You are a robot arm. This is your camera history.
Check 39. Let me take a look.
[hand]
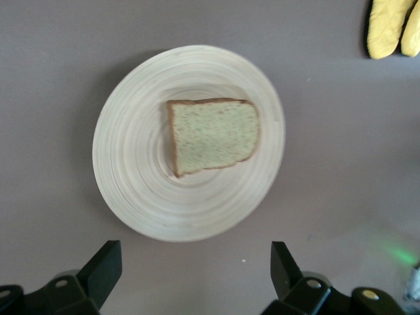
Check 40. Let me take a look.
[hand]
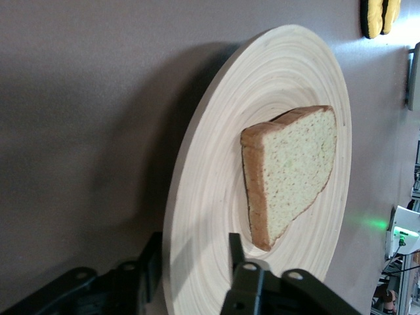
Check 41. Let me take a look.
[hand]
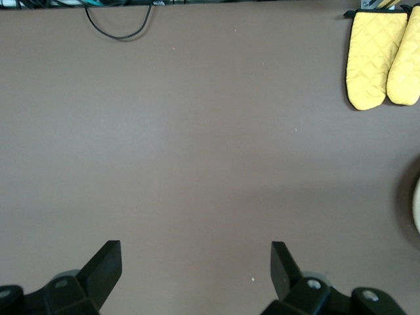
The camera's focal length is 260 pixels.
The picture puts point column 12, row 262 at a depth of 63.4 cm.
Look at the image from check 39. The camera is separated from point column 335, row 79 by 50.3 cm.
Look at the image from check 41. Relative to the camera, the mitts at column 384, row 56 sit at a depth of 61.1 cm.
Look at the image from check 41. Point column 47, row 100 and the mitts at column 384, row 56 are 82.3 cm apart.
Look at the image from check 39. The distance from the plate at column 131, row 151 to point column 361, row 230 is 67.7 cm.
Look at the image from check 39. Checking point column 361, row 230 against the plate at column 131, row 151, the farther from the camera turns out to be point column 361, row 230.
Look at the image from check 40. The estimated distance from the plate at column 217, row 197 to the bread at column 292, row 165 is 9.2 cm.
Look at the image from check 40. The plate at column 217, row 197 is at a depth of 18.9 cm.
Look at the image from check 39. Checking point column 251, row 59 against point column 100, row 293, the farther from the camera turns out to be point column 251, row 59.
